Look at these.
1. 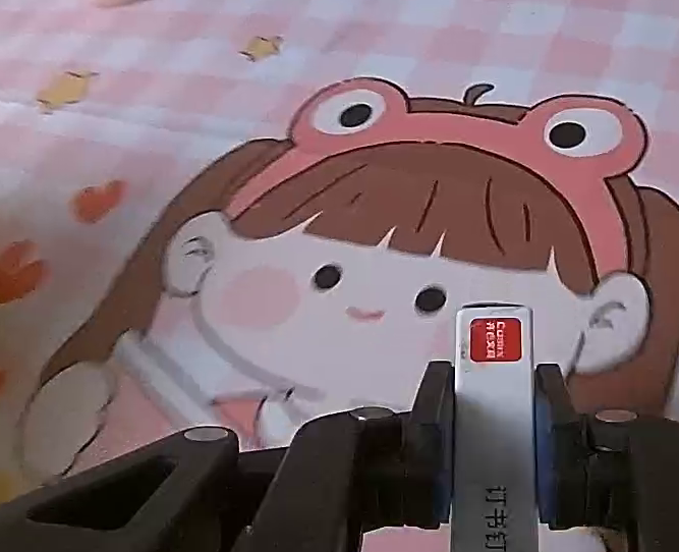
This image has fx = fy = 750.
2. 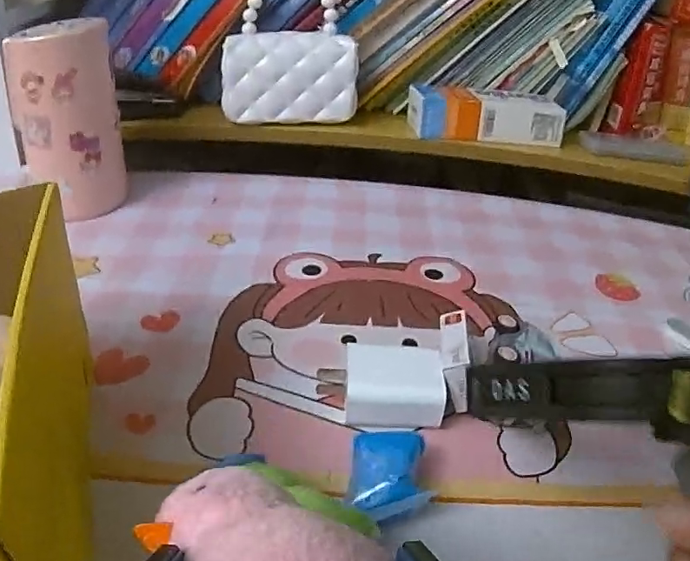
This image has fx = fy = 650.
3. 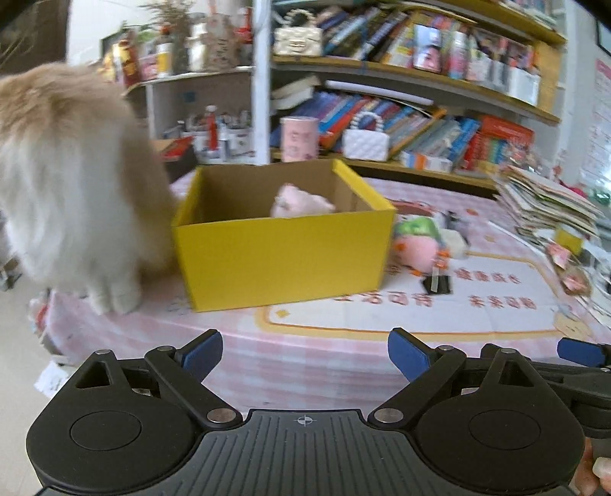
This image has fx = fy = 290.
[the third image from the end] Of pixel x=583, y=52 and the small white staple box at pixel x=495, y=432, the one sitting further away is pixel x=583, y=52.
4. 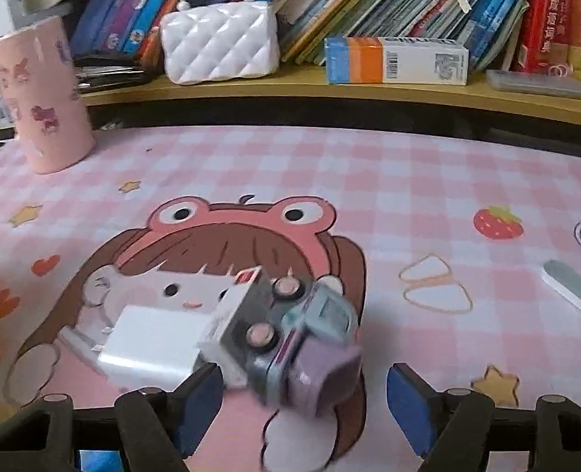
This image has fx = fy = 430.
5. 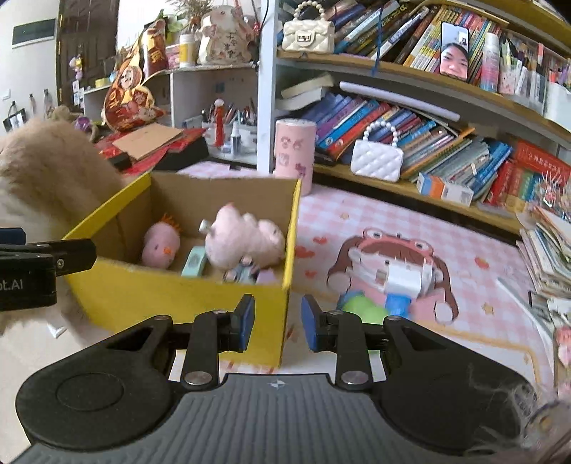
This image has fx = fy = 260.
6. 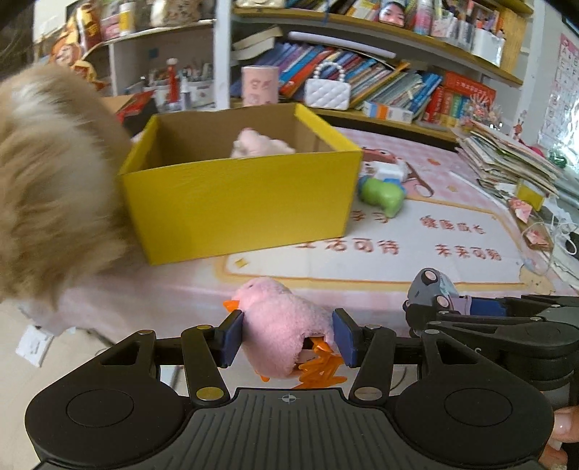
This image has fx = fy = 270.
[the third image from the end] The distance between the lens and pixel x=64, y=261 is 11.8 in.
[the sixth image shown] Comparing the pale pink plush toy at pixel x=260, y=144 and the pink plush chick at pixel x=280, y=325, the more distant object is the pale pink plush toy.
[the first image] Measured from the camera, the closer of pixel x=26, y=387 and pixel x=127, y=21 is pixel x=26, y=387.
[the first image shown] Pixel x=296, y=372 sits 9.4 in from the camera.
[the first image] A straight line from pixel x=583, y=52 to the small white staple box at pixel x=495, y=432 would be 9.3 in long.
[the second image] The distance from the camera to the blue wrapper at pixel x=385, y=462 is 11.3 in.
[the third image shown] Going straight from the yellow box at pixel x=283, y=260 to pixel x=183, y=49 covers 35.5 in.
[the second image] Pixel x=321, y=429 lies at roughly 13.2 in from the camera.
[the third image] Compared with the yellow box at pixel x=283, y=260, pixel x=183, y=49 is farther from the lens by 15.0 in.
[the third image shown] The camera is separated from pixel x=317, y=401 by 14.0 in.
